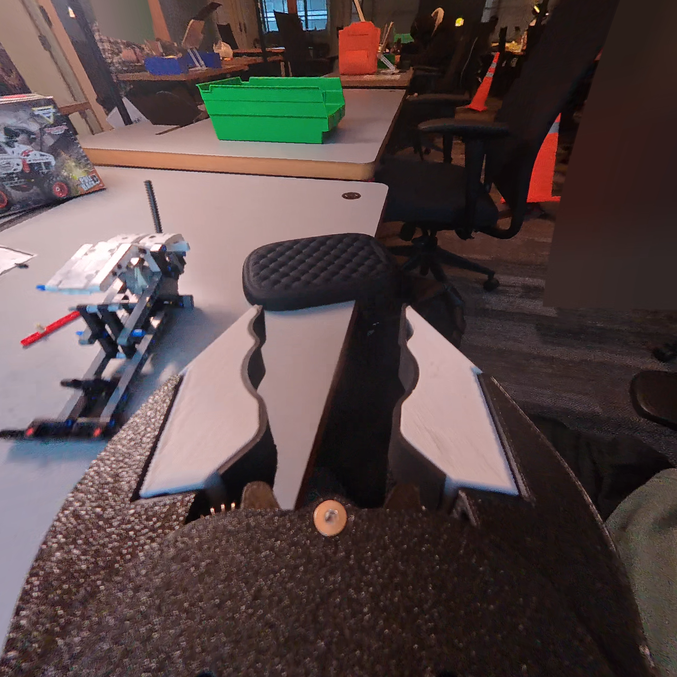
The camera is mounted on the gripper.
point-to-point distance the spot at column 266, row 178–the toy box located at column 35, row 153 ... 15.0 inches.
the toy box located at column 35, row 153 depth ... 18.8 inches.
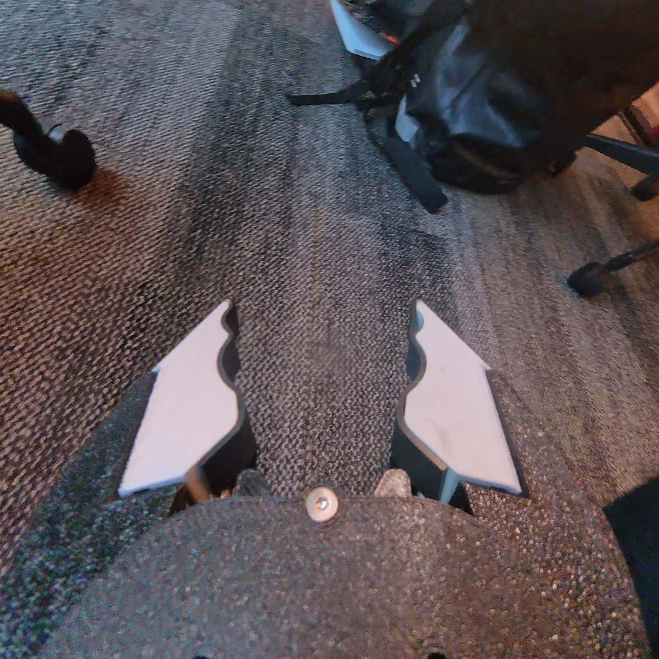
point-to-point distance the spot at column 440, row 82–the black backpack located at column 463, row 117 ... 2.6 inches.
the carpet located at column 285, row 221 depth ... 16.6 inches.
